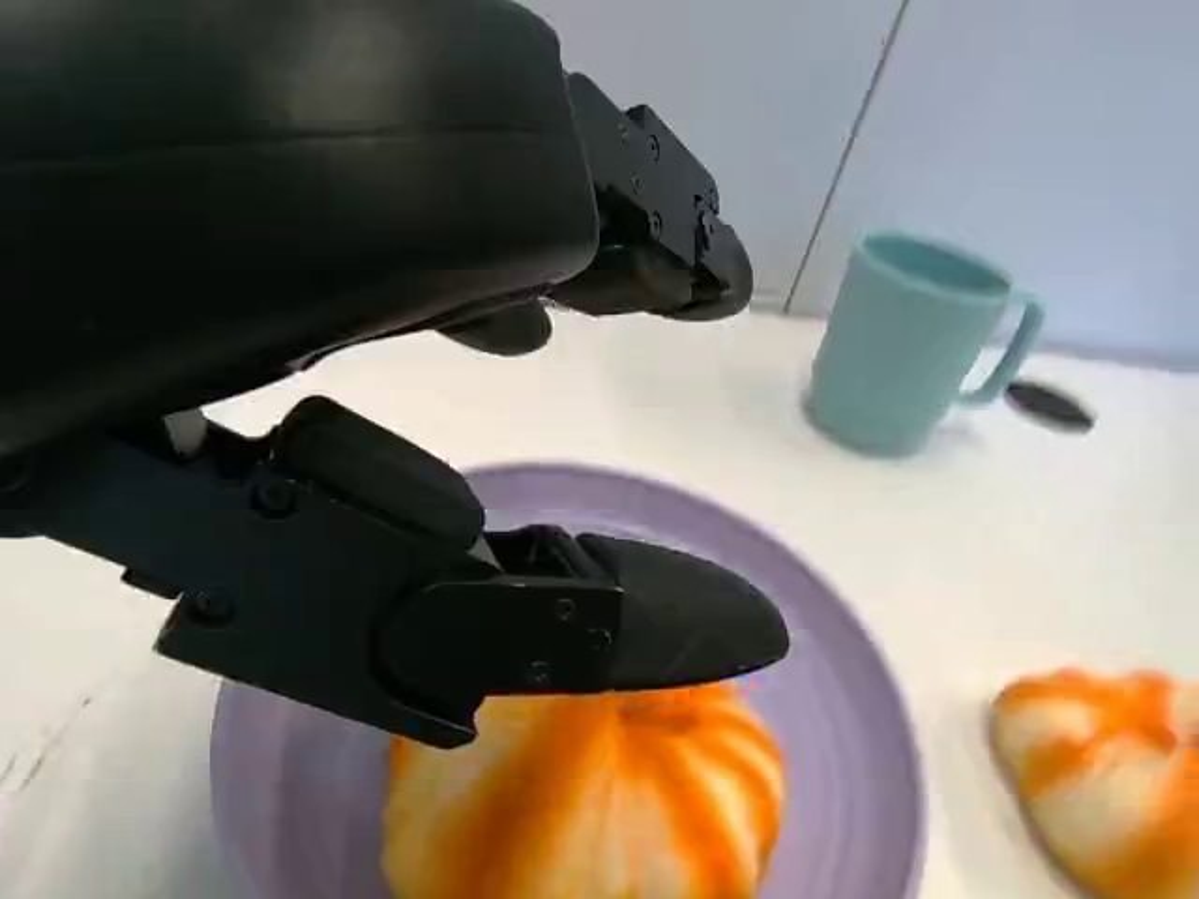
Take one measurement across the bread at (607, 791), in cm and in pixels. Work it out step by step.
Actual span ≈ 9.8 cm
Opposite edges: (388, 791), (782, 791)
Apparent span = 782 − 388 = 394 px
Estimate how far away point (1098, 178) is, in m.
0.457
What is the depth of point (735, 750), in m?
0.189
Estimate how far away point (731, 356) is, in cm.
44.4
